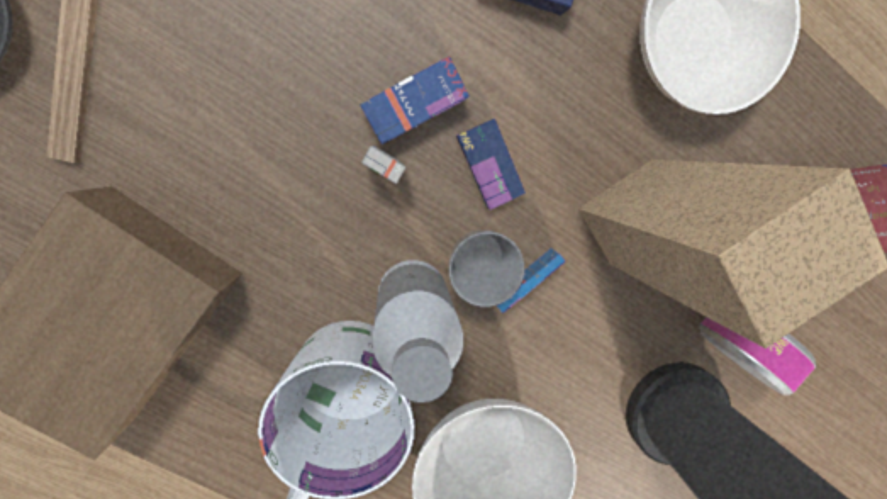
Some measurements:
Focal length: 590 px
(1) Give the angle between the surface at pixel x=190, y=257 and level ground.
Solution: approximately 90 deg
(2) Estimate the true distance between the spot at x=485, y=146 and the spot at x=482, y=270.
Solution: approximately 9.4 centimeters
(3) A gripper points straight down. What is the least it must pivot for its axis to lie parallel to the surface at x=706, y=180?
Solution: approximately 0 deg
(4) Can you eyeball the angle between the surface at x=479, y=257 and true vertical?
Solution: approximately 90 deg
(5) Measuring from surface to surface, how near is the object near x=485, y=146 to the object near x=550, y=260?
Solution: approximately 5.0 centimeters
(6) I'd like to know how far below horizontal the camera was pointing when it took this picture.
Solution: approximately 79 deg
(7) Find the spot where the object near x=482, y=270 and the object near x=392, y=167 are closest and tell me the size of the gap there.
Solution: approximately 5.8 centimeters
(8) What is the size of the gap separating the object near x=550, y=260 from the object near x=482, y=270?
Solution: approximately 0.9 centimeters
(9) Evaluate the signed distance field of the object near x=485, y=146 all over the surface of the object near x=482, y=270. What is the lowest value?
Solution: approximately 1.5 centimeters
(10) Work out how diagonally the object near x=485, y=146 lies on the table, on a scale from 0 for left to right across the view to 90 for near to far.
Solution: approximately 65 deg
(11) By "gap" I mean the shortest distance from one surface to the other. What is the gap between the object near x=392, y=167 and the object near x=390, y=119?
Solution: approximately 0.4 centimeters
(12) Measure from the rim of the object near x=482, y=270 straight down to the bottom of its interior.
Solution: approximately 4.8 centimeters
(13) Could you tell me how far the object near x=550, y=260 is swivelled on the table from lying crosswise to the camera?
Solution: approximately 40 deg
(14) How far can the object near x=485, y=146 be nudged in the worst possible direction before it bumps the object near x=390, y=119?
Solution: approximately 1.9 centimeters
